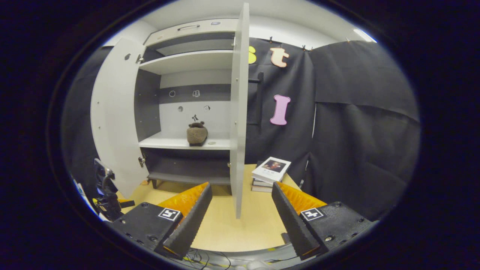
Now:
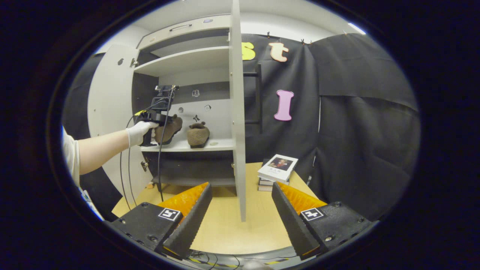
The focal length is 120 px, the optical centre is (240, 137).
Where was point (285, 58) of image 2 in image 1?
[284, 64]
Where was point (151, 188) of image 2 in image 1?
[146, 184]
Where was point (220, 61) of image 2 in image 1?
[223, 64]
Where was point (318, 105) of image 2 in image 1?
[314, 111]
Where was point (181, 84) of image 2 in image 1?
[183, 83]
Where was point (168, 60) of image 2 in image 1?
[173, 60]
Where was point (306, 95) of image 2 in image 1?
[302, 101]
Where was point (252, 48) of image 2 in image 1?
[253, 53]
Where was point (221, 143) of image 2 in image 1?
[219, 142]
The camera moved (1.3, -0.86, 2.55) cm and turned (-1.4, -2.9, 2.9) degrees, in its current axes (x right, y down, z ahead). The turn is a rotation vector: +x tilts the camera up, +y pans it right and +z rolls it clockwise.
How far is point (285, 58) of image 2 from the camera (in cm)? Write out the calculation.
Same point in image 1: (284, 64)
Lens distortion: too large to triangulate
Estimated depth ~ 82.7 cm
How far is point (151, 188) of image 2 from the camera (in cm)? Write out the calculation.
Same point in image 1: (146, 184)
Lens distortion: too large to triangulate
Estimated depth ~ 54.8 cm
